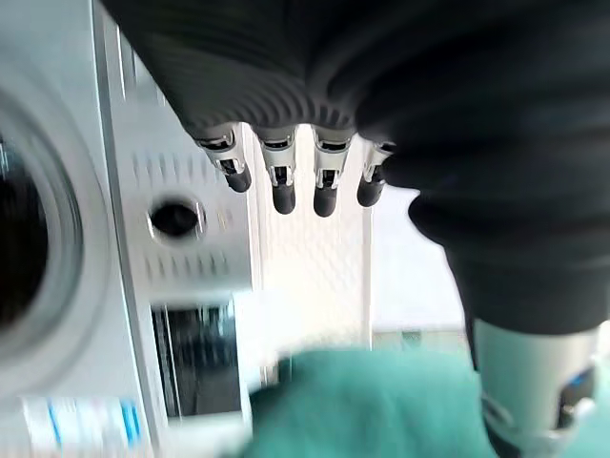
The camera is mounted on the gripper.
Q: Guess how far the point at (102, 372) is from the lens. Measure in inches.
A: About 13.5 in
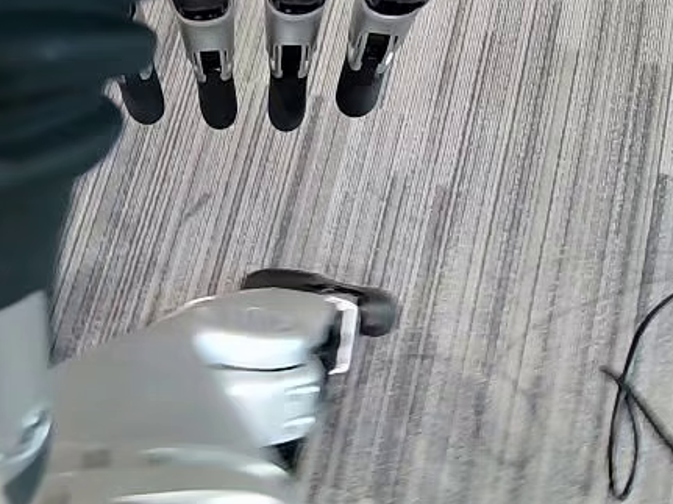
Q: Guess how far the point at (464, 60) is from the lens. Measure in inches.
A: About 24.8 in
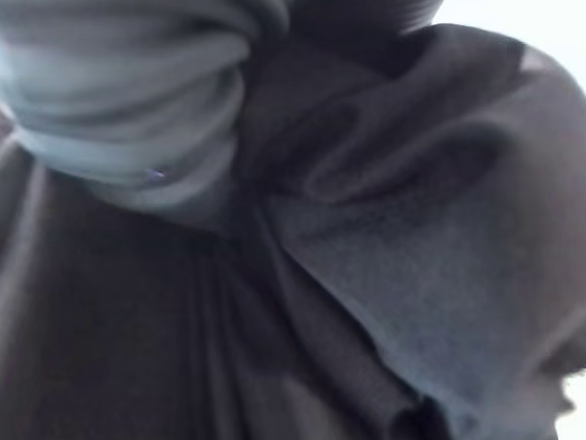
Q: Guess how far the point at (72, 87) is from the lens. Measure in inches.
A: About 2.0 in
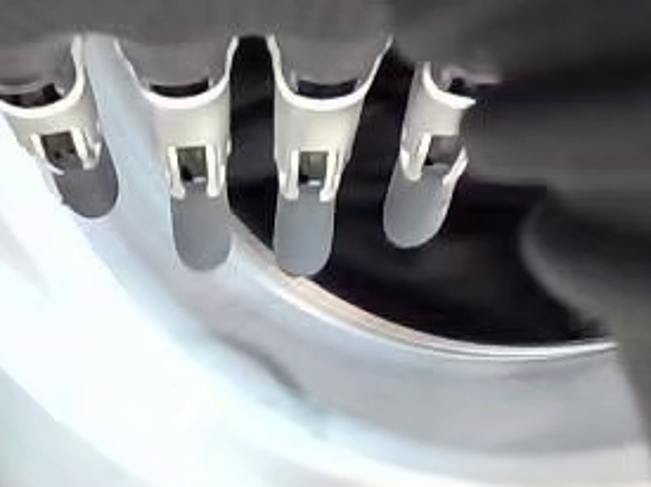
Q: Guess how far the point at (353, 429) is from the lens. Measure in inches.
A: About 11.4 in
